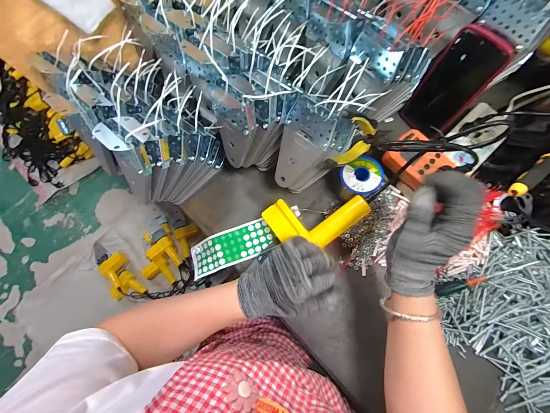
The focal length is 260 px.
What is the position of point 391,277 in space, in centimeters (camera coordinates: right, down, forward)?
(13.9, 8.4, 30.6)

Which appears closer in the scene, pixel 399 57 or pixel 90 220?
pixel 399 57

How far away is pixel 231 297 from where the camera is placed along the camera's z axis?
375 mm

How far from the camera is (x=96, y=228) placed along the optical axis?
1307mm

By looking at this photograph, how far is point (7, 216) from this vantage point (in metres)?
1.344

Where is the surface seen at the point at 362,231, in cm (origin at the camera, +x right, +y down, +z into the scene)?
(15.1, 4.2, 44.1)

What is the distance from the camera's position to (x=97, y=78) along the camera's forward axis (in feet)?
1.173

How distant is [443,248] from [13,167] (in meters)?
1.966

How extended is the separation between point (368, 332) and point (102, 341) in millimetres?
379

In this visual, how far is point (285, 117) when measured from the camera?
0.354 m

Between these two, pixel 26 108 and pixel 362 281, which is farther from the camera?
pixel 26 108

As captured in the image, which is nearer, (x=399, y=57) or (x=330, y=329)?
(x=399, y=57)

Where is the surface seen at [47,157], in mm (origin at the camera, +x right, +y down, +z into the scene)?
(-1203, -259, 1363)

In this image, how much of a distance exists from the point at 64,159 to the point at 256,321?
139.4 cm

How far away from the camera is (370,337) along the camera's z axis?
16.51 inches

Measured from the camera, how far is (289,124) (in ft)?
1.172

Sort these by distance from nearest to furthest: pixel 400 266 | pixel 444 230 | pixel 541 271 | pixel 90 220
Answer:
pixel 444 230, pixel 400 266, pixel 541 271, pixel 90 220

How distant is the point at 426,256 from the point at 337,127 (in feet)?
0.626

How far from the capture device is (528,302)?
0.379m

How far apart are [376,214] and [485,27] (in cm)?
29.7

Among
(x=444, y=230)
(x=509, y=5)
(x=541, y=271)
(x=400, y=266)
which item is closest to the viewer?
(x=444, y=230)

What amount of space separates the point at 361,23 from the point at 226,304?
0.427 m

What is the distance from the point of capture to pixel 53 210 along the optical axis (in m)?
1.300
